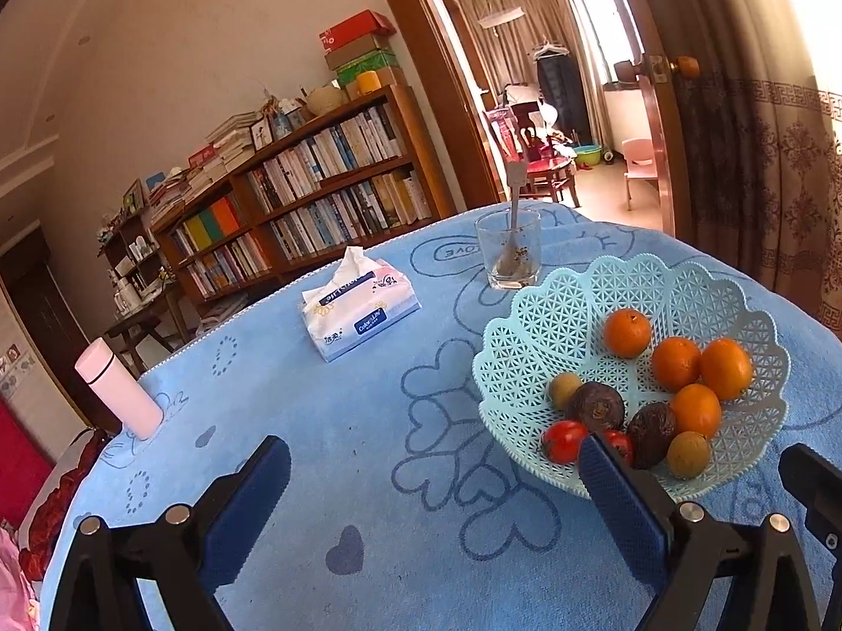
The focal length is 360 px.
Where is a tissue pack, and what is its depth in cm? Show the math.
Position in the image: (367, 295)
Edges: (306, 325), (396, 269)
Size in pixels = √((396 - 306)² + (325 - 269)²) = 106 px
Actual size ≈ 12.1 cm
Depth = focal length · actual size / size in pixels = 360 · 12.1 / 106 = 41.1 cm
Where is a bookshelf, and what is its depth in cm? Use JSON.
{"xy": [357, 176], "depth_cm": 122.7}
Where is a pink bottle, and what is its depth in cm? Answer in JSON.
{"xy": [145, 409], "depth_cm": 40.0}
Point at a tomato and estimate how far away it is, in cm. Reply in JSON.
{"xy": [562, 438], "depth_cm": 19.0}
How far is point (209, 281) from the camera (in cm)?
178.2
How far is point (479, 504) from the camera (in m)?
0.210
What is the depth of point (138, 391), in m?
0.395
